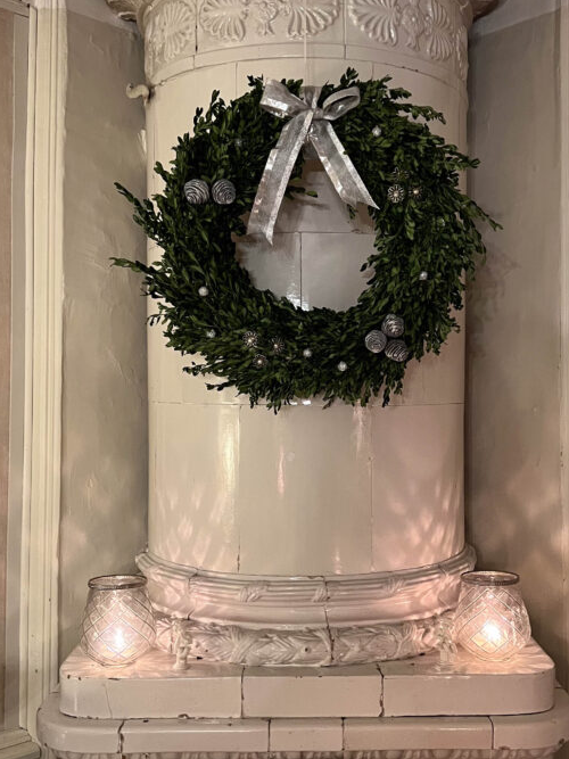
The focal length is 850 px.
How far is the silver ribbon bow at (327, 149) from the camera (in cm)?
168.7
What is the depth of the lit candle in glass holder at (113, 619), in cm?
175.9
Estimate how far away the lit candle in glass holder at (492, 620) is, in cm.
177.6
